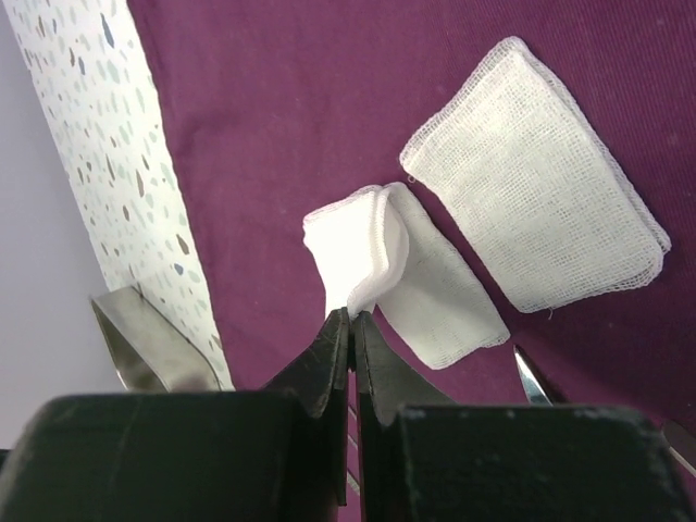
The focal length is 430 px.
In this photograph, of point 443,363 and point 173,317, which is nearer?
point 443,363

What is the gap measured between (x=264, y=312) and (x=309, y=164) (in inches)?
4.66

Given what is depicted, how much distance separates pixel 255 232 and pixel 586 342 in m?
0.175

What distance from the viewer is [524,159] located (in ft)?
0.375

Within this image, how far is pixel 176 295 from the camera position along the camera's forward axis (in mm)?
405

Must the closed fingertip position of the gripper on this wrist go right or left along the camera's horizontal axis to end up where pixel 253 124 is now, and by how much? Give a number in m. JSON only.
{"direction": "left", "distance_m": 0.047}

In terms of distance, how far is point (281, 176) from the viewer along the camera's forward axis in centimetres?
20.1

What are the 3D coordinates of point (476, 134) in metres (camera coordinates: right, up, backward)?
(0.034, 0.038, -0.122)

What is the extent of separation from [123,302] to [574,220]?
0.502 meters

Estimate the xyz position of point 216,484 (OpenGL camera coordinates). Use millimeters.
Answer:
(-10, -15, -29)

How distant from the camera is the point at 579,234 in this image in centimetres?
11.1

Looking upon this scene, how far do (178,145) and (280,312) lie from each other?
0.119 metres

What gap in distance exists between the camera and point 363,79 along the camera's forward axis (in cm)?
14.4

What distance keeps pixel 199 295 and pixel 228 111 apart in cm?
19.1

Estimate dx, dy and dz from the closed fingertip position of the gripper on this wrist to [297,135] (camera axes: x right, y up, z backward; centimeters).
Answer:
(-2.4, 7.4, -3.2)

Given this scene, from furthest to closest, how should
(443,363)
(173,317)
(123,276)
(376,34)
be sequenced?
(123,276), (173,317), (443,363), (376,34)

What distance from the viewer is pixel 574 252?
0.372 feet

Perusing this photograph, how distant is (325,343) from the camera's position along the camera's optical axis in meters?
0.108

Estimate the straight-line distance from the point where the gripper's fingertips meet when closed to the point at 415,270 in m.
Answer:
0.030

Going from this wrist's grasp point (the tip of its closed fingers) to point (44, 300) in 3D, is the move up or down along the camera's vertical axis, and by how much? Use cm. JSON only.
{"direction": "down", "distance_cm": 3.2}

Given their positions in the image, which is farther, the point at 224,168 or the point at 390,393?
the point at 224,168

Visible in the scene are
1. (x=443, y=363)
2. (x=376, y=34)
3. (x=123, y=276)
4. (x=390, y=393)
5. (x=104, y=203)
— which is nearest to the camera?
(x=390, y=393)

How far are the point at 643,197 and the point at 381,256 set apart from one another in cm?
7.6

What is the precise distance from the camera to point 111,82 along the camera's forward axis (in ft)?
1.064

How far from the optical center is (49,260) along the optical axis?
621 millimetres

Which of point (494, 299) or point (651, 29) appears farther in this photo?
point (494, 299)

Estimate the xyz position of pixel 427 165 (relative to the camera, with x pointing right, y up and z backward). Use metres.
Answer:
(0.022, 0.032, -0.133)
